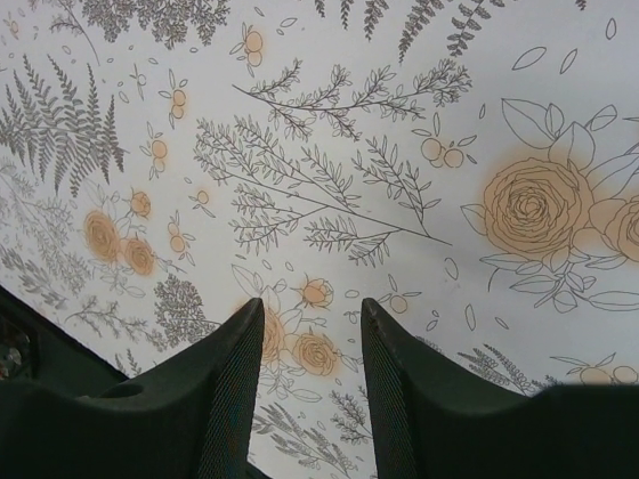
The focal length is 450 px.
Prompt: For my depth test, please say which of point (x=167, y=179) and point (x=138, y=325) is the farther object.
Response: point (x=138, y=325)

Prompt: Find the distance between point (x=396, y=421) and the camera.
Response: about 8.0 centimetres

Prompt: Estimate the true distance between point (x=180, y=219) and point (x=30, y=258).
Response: about 20.2 centimetres

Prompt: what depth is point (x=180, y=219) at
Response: about 28.3 centimetres

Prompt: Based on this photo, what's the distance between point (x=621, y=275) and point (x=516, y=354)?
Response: about 5.5 centimetres

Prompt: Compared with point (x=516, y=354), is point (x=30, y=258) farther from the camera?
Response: yes

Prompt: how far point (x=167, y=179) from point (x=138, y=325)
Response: about 12.4 centimetres

